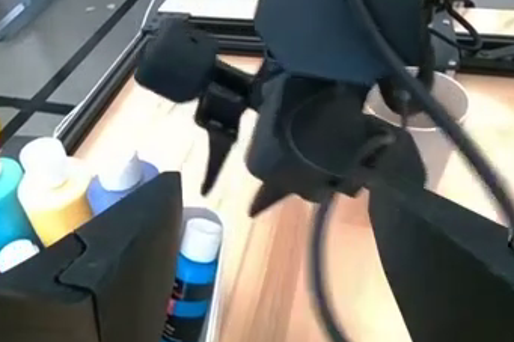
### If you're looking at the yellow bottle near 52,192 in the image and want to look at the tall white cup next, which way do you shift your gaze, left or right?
right

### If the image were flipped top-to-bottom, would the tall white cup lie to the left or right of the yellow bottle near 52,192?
right

